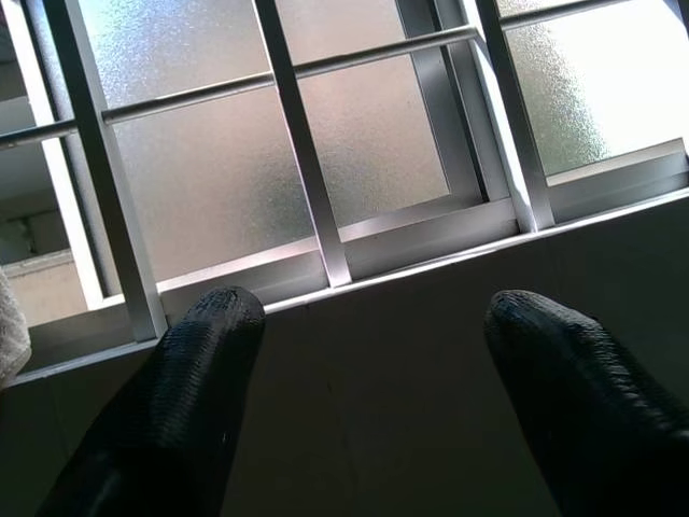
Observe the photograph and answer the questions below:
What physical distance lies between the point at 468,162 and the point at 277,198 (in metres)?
0.218

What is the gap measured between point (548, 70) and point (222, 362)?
0.560m

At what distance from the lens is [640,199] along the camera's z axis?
47.3 cm

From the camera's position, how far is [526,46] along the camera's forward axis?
0.507m

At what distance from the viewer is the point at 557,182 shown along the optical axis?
1.553ft

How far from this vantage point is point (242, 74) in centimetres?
51.4

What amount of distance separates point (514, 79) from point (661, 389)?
1.441 ft

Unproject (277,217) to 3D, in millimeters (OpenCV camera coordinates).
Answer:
(-78, -45, 486)

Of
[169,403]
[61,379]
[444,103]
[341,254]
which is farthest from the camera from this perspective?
[444,103]

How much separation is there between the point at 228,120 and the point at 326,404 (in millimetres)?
323

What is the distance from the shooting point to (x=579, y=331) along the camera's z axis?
0.075m

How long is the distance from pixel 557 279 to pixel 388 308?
0.147 meters

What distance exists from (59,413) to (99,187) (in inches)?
7.45

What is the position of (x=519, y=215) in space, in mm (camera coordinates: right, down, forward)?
(179, -43, 458)

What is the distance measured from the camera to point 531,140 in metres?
0.437

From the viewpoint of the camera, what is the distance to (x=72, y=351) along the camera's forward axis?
1.400ft

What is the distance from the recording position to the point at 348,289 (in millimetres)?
362

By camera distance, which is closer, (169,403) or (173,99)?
(169,403)

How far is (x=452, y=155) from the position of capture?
495 millimetres

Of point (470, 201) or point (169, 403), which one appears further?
point (470, 201)

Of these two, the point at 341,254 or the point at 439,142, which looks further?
the point at 439,142

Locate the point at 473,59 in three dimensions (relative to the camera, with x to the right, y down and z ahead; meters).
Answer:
(0.136, -0.214, 0.473)

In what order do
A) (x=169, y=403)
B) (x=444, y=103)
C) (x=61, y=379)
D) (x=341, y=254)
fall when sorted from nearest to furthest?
(x=169, y=403)
(x=61, y=379)
(x=341, y=254)
(x=444, y=103)
